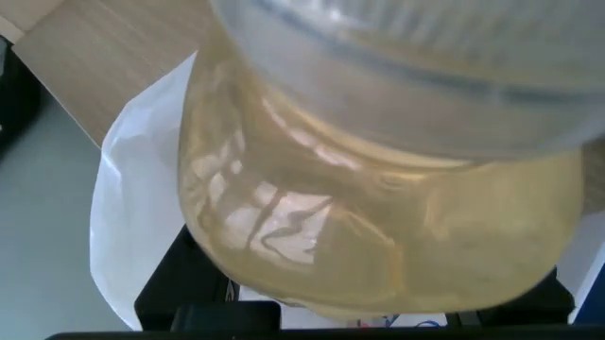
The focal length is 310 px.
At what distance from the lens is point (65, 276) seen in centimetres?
105.4

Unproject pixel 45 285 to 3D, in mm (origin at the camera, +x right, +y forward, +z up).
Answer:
(-879, 1054, -409)

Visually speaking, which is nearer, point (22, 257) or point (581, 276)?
point (581, 276)

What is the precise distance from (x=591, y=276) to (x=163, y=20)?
46.1 cm

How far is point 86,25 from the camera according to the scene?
1.372 feet

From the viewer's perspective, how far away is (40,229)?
115.7cm

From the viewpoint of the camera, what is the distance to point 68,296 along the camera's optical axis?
1022 mm

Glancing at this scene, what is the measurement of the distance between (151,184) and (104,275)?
58 millimetres

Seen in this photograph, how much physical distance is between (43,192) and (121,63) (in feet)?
3.956

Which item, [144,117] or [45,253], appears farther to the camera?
[45,253]

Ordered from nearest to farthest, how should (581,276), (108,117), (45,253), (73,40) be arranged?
(581,276) < (108,117) < (73,40) < (45,253)

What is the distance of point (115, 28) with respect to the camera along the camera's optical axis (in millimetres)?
401

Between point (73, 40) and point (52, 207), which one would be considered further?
point (52, 207)

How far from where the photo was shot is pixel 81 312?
3.248 ft

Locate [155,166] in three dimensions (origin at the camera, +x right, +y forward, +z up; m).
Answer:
(-0.092, 0.196, 0.001)

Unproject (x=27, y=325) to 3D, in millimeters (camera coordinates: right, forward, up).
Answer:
(-895, 1005, -519)

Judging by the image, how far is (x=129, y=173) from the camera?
184 millimetres

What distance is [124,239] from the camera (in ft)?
0.594

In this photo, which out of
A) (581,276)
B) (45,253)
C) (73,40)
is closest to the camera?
(581,276)

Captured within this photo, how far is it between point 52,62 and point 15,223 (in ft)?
3.824

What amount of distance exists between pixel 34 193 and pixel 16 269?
0.300 metres

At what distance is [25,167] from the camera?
1.295m

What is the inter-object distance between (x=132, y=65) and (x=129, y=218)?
0.257 metres
